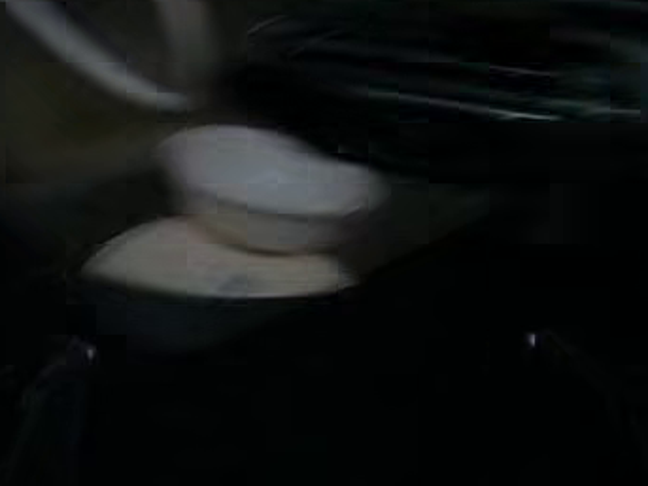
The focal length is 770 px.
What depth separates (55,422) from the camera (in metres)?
0.089

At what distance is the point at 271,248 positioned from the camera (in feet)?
1.726

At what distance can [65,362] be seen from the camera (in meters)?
0.095

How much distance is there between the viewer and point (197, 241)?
526mm

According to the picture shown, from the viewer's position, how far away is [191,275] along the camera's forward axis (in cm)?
49.7

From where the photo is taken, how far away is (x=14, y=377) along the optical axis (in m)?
0.089

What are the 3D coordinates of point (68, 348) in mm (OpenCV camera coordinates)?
(-33, 14, 97)

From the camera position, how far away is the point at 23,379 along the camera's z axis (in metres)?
0.089

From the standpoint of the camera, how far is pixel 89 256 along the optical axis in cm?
48.1

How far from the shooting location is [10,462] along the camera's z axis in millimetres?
77
